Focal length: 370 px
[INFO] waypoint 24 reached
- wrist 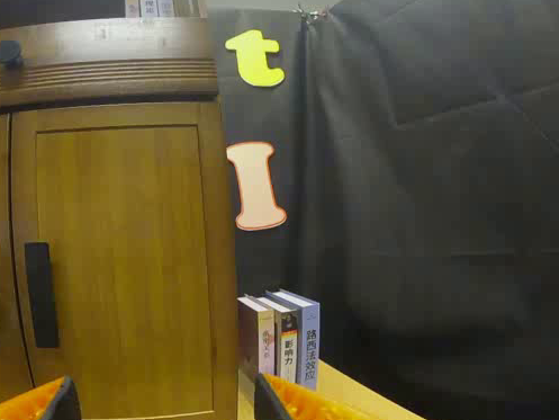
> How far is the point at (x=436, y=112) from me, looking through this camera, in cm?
84.0
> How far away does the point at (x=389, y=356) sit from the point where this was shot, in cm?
86.5
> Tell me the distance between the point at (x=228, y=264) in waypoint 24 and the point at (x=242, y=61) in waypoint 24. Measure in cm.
108.5
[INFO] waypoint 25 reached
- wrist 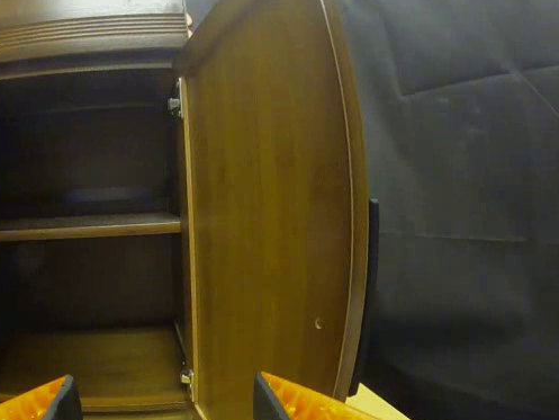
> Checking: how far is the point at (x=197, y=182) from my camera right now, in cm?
36.8
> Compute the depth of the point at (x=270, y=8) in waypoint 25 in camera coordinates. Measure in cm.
18.9
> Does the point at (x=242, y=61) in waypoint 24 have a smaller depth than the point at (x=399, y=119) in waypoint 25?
no
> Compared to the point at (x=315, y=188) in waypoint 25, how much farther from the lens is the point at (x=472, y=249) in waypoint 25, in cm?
50.1
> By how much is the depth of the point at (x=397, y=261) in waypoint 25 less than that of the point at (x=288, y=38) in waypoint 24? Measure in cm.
50.3
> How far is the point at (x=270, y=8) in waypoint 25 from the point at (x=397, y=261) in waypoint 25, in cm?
75.7
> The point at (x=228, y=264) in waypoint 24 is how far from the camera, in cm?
45.4
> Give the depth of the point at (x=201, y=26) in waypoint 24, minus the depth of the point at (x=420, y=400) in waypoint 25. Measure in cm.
-22.8
